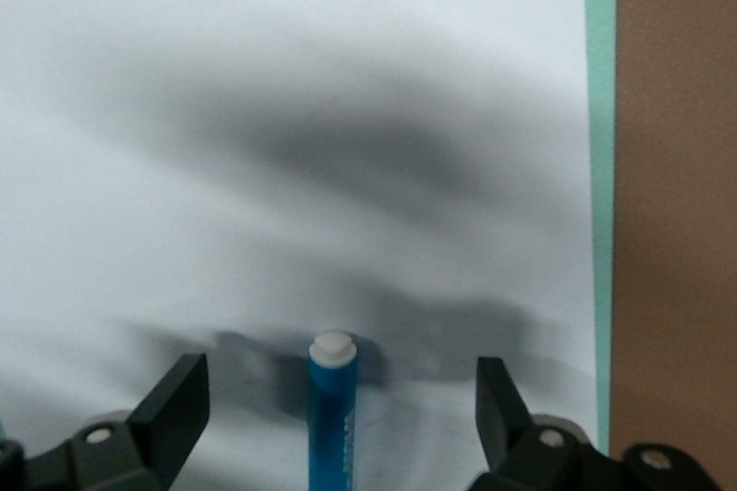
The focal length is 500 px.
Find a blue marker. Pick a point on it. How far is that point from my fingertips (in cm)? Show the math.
Where the fingertips would meet: at (347, 373), depth ≈ 16.4 cm
Blue marker: at (332, 424), depth ≈ 16.2 cm
Ahead = object depth − fingertip depth = 16.2 − 16.4 = -0.2 cm
Right of the fingertips ≈ -0.5 cm
Down from the fingertips ≈ 1.6 cm
Distance = √(ahead² + right² + down²) = √((-0.2)² + (-0.5)² + 1.6²) = 1.7 cm
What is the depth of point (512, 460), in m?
0.10
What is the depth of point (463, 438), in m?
0.18
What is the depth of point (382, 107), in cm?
15.1
